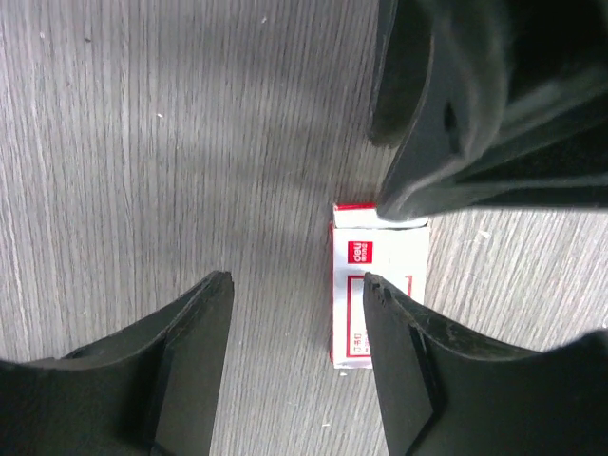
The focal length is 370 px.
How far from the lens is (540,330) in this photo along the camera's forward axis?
6.87 inches

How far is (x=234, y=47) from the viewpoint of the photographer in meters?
0.135

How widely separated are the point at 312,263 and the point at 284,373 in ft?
0.206

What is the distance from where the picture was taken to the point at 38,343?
0.184 metres

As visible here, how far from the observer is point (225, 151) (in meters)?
0.149

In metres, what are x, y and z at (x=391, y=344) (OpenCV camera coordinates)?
(0.024, 0.031, 0.101)

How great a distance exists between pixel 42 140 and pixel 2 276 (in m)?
0.071

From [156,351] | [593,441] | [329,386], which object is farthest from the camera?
[329,386]

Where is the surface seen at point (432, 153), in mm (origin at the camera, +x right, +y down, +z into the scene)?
(25, -15, 71)

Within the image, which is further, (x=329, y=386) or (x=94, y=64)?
(x=329, y=386)

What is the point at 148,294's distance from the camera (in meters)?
0.172

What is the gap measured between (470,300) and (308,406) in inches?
3.86

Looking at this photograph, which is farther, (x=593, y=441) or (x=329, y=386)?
(x=329, y=386)

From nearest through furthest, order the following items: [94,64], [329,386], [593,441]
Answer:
[593,441] → [94,64] → [329,386]

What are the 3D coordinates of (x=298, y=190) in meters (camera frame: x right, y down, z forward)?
(-0.003, -0.016, 0.154)

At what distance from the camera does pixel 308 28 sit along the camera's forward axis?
0.133 metres

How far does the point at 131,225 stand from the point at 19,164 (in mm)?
50

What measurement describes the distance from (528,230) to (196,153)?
0.142 metres

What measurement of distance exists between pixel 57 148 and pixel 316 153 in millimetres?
105

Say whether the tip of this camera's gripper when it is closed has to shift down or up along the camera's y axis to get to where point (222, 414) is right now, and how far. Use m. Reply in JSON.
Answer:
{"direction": "down", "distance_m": 0.080}

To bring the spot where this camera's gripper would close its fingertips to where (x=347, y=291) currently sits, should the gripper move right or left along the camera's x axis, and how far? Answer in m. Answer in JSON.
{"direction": "right", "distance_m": 0.021}

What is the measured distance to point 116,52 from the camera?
137 millimetres

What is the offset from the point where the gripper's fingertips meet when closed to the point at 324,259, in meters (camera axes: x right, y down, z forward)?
(0.012, -0.005, 0.015)

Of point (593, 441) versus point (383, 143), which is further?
point (383, 143)

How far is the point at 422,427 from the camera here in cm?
7.7

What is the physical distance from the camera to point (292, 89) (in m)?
0.140

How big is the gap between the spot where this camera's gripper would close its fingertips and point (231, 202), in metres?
0.041
